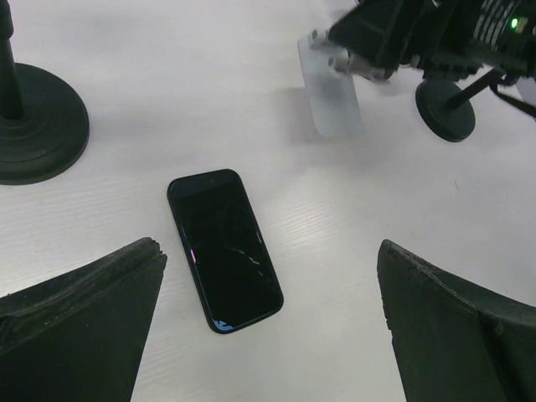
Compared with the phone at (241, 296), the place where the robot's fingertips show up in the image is higher.
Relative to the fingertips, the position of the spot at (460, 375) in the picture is lower.
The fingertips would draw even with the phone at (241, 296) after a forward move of 6cm.
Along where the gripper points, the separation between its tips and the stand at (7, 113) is 15cm.
